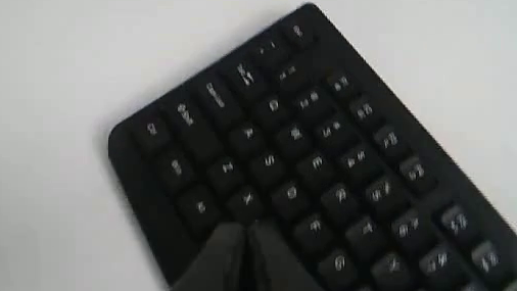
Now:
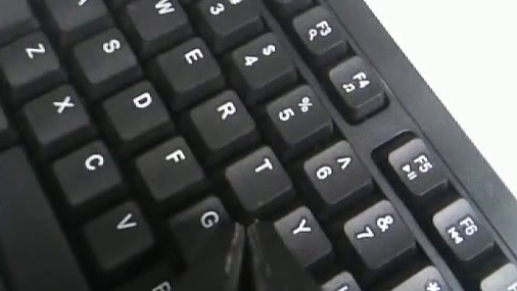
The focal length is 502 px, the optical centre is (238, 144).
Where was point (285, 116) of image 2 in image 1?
[376, 195]
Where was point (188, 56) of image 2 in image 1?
[314, 162]
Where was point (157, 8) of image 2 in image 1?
[292, 135]
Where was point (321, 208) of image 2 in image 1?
[404, 252]
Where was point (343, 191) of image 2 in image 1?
[416, 240]
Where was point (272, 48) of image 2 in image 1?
[363, 154]
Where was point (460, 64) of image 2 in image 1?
[484, 150]
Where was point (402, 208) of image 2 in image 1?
[451, 248]
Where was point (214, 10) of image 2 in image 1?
[325, 132]
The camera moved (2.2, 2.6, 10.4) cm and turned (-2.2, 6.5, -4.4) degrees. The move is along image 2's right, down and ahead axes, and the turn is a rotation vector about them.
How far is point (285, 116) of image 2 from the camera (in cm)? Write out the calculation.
Match in image 1: (376, 195)
Lens distortion: small
Corrected for the turn = (376, 195) rotated by (2.2, -6.5, 4.4) degrees = (313, 183)
Shift in y = 183 - 116 = 67 px
Pixels from centre = 183 - 144 = 39 px
Depth = (focal length × move down - pixels from centre × move ahead) / shift = (502 × 2.6 - 39 × 10.4) / 67 = (1305.2 - 405.6) / 67 = 899.6 / 67 = 13.4 cm
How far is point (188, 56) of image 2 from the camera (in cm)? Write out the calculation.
Match in image 1: (314, 162)
Lens distortion: small
Corrected for the turn = (314, 162) rotated by (2.2, -6.5, 4.4) degrees = (256, 146)
Shift in y = 146 - 56 = 90 px
Pixels from centre = 146 - 144 = 2 px
Depth = (focal length × move down - pixels from centre × move ahead) / shift = (502 × 2.6 - 2 × 10.4) / 90 = (1305.2 - 20.8) / 90 = 1284.4 / 90 = 14.3 cm
